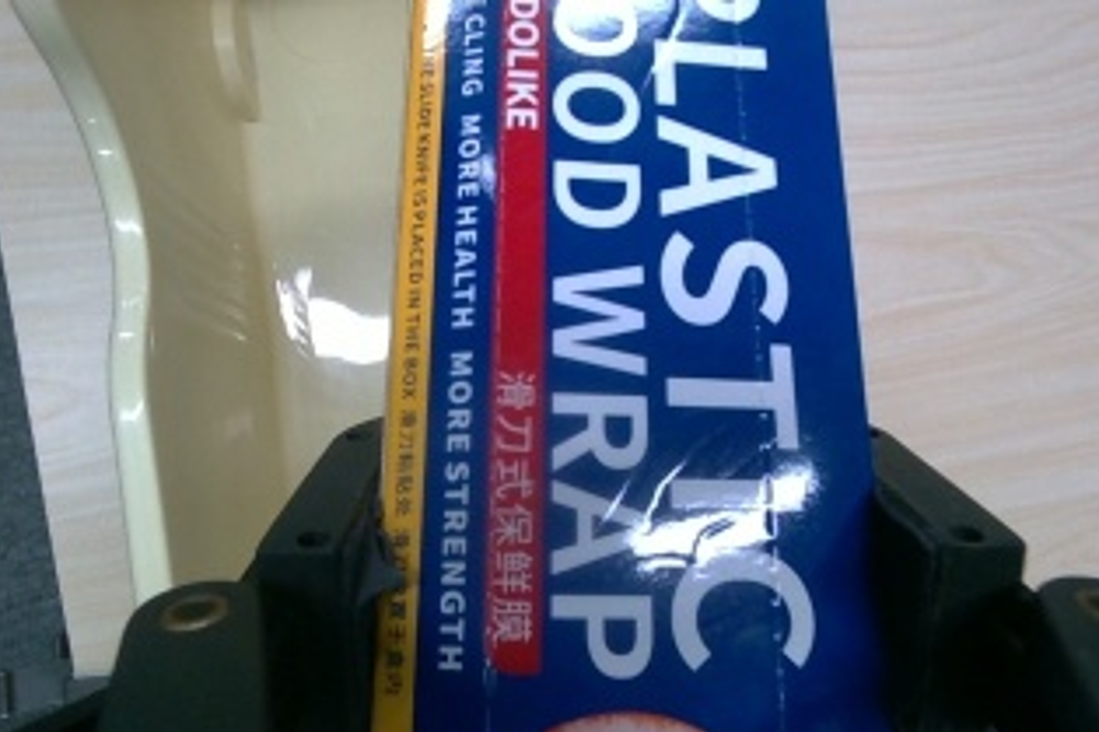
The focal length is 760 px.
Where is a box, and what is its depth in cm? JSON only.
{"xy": [628, 653], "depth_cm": 7.9}
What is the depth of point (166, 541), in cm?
19.8
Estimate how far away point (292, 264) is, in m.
0.351
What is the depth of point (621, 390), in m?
0.087
